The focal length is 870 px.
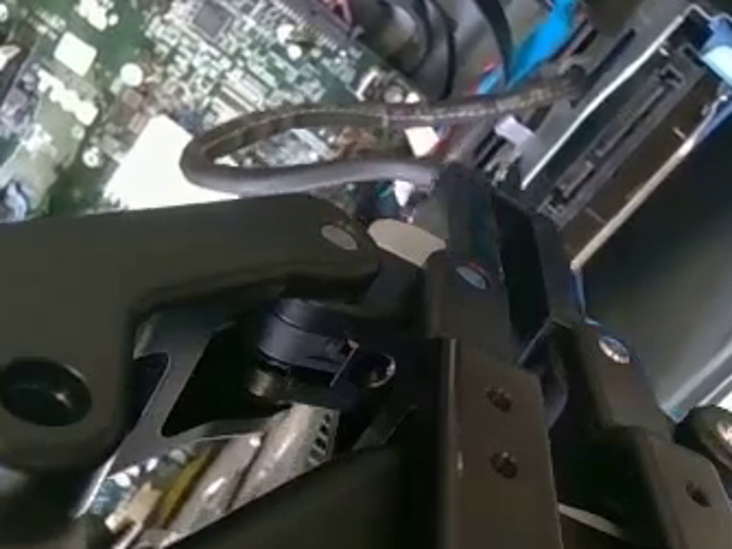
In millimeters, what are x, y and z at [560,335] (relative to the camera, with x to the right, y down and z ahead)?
(29, 9, 126)

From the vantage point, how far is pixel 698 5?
17.5 cm

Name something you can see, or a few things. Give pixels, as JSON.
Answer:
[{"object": "thin black wire", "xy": [291, 176]}]

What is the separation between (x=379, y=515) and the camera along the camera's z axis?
0.08m

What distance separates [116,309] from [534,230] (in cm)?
8.4

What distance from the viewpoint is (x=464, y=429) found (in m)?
0.09

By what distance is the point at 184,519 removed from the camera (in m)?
0.41

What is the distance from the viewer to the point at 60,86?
358mm

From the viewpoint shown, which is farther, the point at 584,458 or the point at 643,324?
the point at 643,324

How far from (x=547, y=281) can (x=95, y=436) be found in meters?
0.08

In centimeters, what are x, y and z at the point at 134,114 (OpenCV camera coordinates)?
(-9.1, -6.4, 35.6)

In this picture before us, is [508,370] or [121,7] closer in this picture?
[508,370]

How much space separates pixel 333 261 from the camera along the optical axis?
0.359 feet

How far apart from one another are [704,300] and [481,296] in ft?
0.49

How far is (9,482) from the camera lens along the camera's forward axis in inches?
2.70

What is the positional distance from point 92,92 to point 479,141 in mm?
171

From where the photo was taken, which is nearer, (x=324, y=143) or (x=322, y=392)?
(x=322, y=392)

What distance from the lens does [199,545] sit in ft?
0.24
